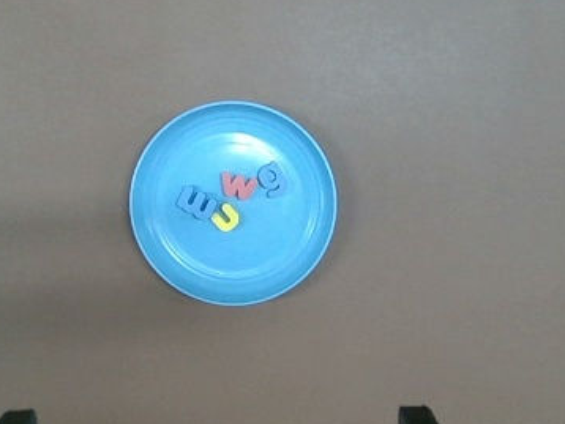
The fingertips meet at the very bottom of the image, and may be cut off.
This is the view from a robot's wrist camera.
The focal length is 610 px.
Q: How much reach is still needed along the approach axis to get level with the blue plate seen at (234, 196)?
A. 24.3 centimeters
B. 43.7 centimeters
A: B
